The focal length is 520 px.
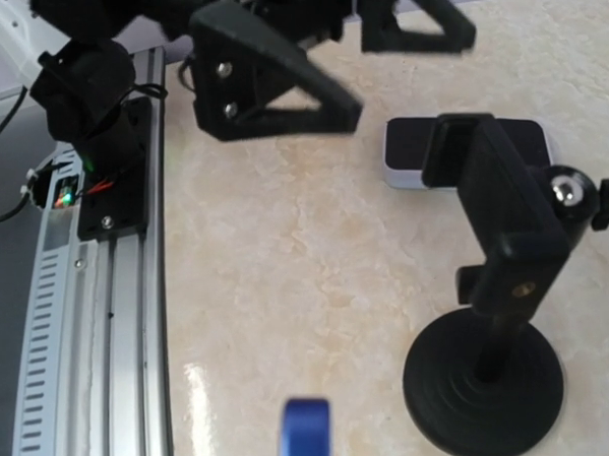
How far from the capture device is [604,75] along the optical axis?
521mm

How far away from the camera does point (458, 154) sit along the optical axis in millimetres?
198

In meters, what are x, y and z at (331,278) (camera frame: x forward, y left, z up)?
(0.417, -0.022, -0.041)

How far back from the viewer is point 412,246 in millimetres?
424

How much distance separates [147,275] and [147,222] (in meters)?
0.06

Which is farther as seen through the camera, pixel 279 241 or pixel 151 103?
pixel 151 103

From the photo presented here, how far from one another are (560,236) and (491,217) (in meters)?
0.04

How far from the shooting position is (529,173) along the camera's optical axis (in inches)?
6.35

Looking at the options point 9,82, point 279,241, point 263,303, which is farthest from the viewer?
point 9,82

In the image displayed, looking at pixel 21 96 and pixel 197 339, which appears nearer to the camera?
pixel 197 339

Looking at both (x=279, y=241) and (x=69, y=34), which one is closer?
(x=69, y=34)

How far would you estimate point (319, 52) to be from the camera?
0.61 metres

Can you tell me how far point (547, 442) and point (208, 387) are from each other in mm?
244

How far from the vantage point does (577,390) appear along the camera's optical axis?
33.2 centimetres

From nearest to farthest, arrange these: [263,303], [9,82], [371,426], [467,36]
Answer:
[467,36] < [371,426] < [263,303] < [9,82]

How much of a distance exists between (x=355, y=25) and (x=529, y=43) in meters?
0.21

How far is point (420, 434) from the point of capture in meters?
0.33

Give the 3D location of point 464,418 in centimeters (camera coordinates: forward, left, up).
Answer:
(32.1, -10.5, -12.5)

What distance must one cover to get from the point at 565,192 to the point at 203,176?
0.39 m

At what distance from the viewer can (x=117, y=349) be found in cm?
40.2

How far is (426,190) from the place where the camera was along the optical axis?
17.99 inches

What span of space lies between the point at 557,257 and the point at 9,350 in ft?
1.45

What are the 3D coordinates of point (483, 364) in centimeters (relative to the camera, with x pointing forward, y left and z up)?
(31.3, -11.3, -8.6)
